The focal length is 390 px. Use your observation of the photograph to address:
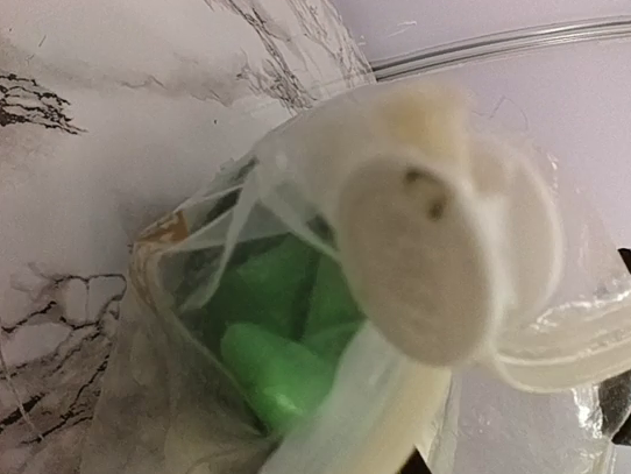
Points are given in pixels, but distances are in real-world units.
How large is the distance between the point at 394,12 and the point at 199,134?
1.660 ft

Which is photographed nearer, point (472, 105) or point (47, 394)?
point (47, 394)

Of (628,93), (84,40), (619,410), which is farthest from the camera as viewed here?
(628,93)

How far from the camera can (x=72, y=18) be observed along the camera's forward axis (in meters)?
0.097

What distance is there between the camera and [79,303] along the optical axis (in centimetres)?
9.2

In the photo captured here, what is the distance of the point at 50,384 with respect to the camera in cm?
7.7

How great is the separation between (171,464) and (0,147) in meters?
0.101

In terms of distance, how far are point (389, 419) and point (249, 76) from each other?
7.61 inches

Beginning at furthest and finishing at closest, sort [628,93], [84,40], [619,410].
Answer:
[628,93]
[84,40]
[619,410]

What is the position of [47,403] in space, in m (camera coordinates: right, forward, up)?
(-0.066, 0.075, -0.040)

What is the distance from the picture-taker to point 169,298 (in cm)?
10.9

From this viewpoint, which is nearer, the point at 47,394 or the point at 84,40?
the point at 47,394

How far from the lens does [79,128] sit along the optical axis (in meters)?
0.100

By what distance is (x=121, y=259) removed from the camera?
109 millimetres

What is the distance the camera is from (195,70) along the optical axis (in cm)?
16.0

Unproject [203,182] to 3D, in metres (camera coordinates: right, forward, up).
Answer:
(-0.046, 0.155, 0.022)

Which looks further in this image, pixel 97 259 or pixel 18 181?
pixel 97 259

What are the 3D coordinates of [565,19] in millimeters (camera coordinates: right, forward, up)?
(444, 532, 396)

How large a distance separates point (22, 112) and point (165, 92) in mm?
66

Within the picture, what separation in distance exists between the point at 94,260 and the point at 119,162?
3.3 centimetres

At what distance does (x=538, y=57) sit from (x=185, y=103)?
2.279 ft

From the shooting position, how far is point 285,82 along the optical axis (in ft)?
0.849

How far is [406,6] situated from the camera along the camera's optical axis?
20.25 inches
